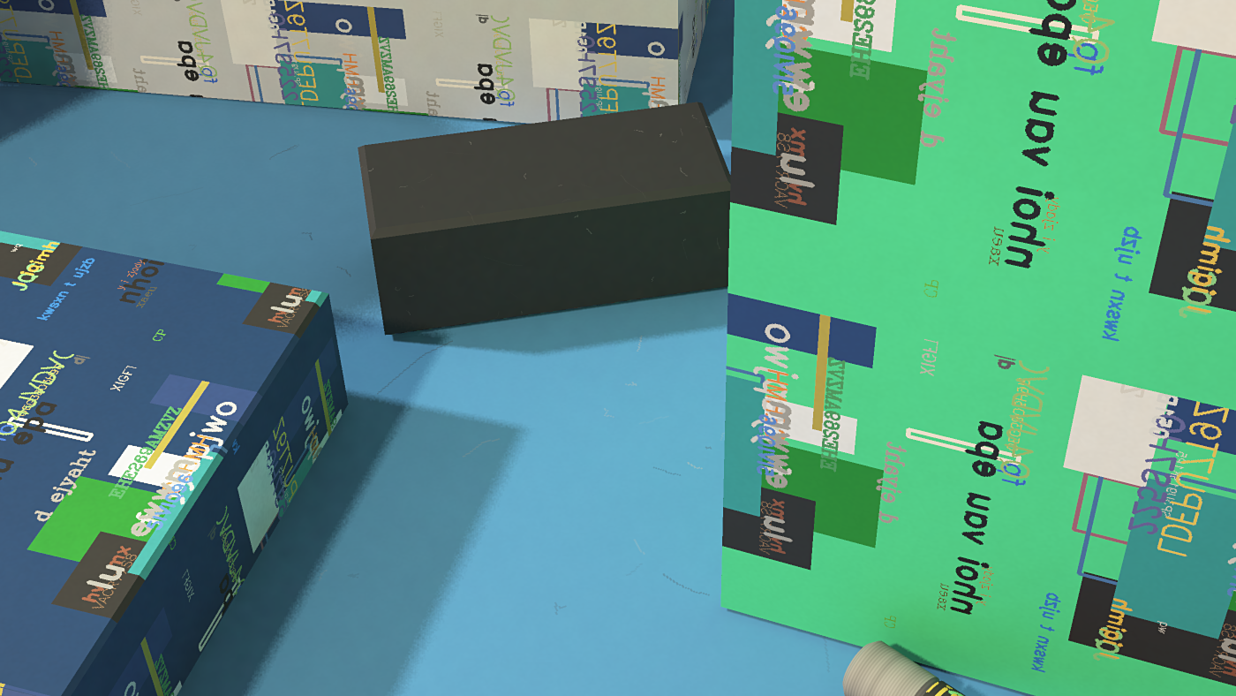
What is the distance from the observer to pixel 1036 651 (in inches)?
10.22

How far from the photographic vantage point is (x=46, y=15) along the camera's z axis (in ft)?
1.239

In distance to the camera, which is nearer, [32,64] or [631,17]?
[631,17]

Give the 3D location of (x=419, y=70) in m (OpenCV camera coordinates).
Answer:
(-0.041, -0.057, 0.371)

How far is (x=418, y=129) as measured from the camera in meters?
0.376

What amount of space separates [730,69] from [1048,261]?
0.606 ft

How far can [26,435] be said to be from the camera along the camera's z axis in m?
0.274

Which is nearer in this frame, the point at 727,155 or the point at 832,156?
the point at 832,156

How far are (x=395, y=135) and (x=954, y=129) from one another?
189mm

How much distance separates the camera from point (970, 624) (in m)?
0.261

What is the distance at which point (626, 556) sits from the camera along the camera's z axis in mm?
289

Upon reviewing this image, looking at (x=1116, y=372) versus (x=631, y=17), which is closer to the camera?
(x=1116, y=372)

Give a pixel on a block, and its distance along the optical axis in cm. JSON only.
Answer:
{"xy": [546, 216], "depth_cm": 31.6}

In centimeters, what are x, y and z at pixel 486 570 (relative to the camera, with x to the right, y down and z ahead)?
(-2.1, 3.5, 28.8)

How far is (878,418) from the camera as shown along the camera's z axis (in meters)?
0.241

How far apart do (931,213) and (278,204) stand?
17.8cm

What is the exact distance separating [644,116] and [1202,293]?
0.146 m

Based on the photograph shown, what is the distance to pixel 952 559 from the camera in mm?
254
